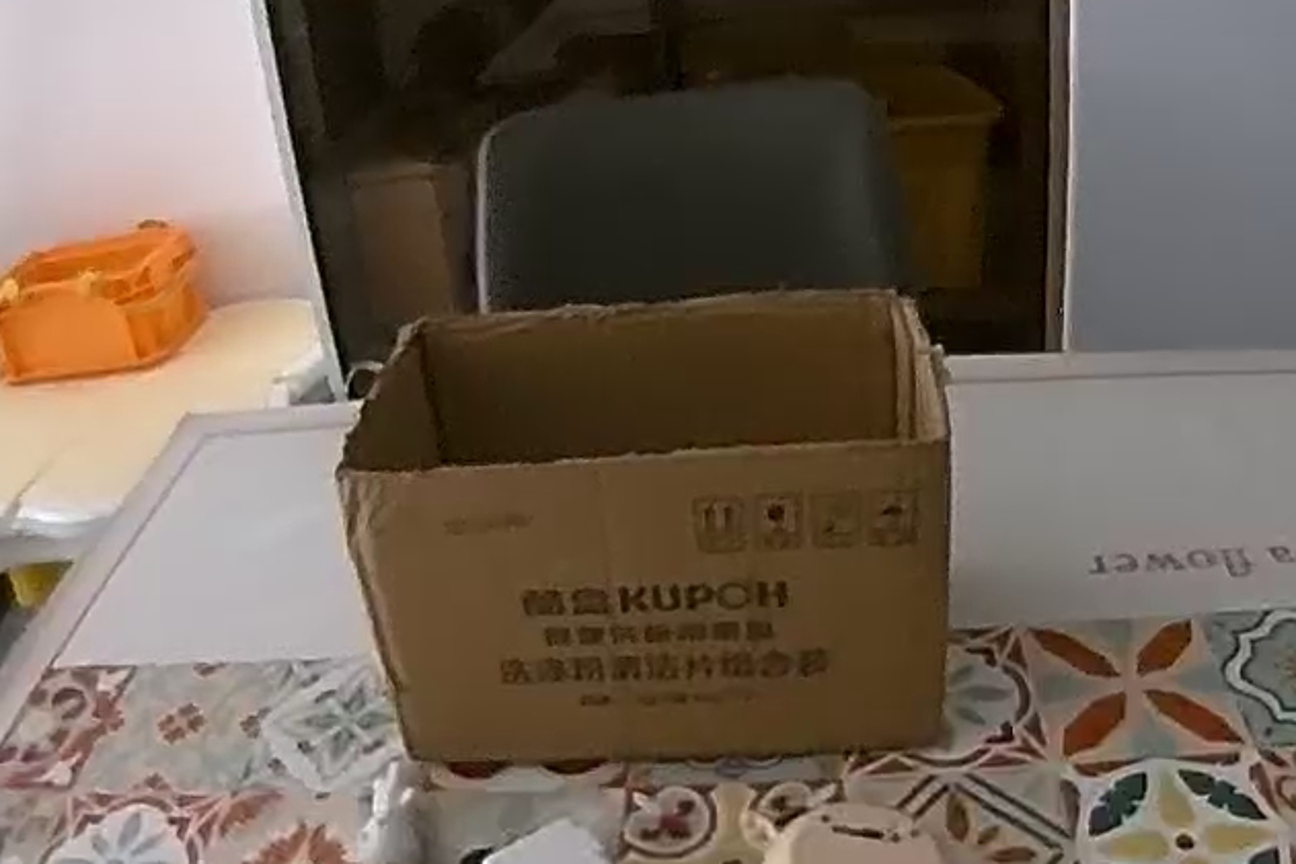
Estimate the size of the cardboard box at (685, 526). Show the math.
Real span ≈ 22.8 cm
Opposite edges: (349, 538), (947, 518)
Span in the image = √((947 − 349)² + (538 − 518)²) = 598 px
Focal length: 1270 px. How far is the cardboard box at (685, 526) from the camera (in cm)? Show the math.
Depth = focal length × real span / span in the image = 1270 × 22.8 / 598 = 48.4 cm
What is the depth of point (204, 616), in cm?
66.3
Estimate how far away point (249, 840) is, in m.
0.518
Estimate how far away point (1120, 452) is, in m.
0.724
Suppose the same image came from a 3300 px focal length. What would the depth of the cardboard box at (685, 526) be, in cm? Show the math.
Depth = focal length × real span / span in the image = 3300 × 22.8 / 598 = 125.8 cm
